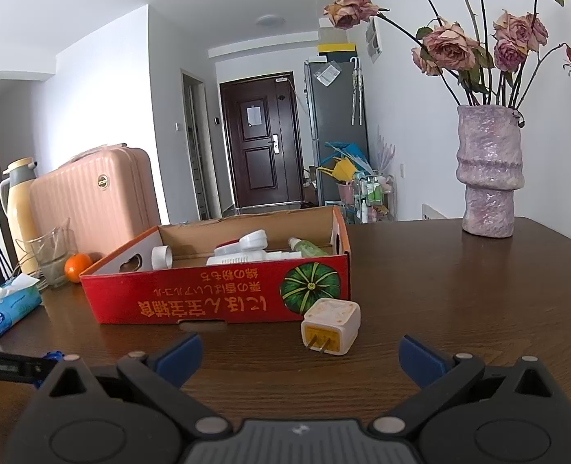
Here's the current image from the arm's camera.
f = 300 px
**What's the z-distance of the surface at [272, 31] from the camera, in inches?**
146.3 inches

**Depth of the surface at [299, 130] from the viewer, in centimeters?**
462.6 centimeters

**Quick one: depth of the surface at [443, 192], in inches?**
46.5 inches

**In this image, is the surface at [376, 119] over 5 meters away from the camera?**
no

